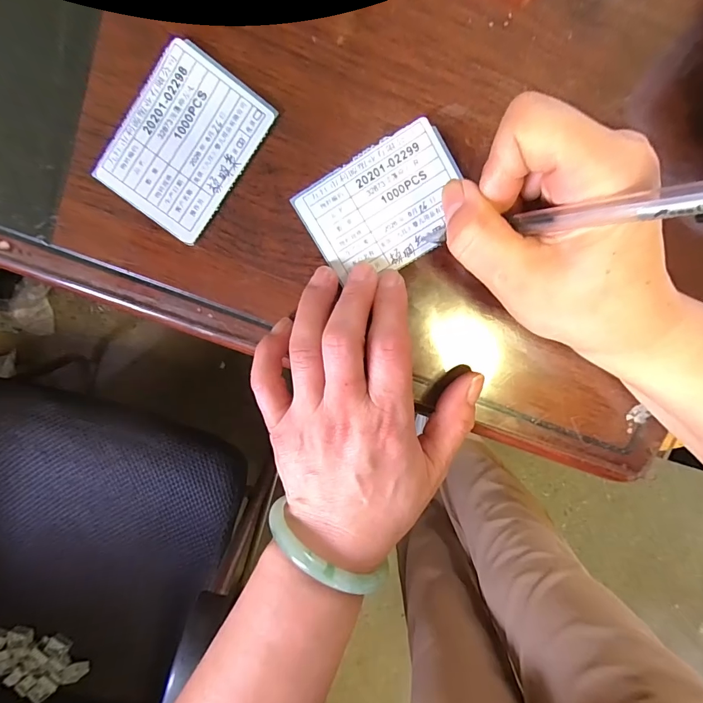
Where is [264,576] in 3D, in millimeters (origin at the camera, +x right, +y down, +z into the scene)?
(-46, 119, 209)

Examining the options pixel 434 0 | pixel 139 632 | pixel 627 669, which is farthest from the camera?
pixel 139 632

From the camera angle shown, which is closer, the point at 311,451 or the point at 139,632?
the point at 311,451

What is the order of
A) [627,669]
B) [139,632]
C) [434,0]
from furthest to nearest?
[139,632]
[627,669]
[434,0]

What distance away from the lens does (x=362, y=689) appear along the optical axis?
1.131m

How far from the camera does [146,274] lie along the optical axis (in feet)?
0.723

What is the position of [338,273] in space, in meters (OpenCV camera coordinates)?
(-0.007, -0.043, 0.217)

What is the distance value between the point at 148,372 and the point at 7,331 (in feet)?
1.140

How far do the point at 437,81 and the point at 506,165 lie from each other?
0.288 ft

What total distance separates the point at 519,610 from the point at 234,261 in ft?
1.810

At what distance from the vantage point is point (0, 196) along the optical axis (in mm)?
213

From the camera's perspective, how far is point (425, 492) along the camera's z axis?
21.1 cm

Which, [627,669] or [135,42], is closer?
[135,42]

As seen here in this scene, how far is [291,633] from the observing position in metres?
0.191

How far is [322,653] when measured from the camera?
7.71 inches

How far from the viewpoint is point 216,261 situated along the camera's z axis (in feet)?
0.723

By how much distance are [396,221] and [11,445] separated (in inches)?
25.66

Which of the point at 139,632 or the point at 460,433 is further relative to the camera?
the point at 139,632

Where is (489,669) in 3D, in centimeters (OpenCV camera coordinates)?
(16.9, 39.0, 48.4)

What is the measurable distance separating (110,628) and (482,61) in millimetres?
851

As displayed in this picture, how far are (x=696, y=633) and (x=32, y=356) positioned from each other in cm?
184.9

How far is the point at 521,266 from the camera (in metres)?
0.161

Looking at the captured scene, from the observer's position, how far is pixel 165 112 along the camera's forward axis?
0.205m
